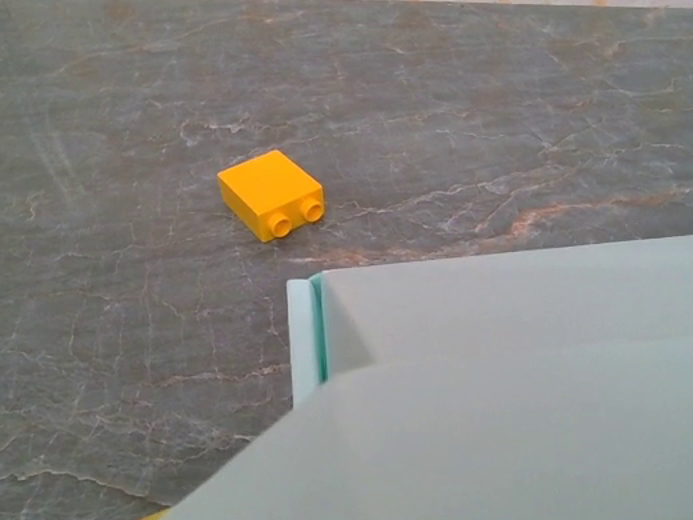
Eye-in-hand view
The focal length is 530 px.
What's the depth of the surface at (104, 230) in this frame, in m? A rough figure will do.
0.23

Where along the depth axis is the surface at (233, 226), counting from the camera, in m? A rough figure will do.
0.23

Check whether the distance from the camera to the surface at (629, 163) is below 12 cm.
Nope

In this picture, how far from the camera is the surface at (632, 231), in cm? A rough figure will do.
22

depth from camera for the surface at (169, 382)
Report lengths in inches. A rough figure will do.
7

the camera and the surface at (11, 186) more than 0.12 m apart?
Yep

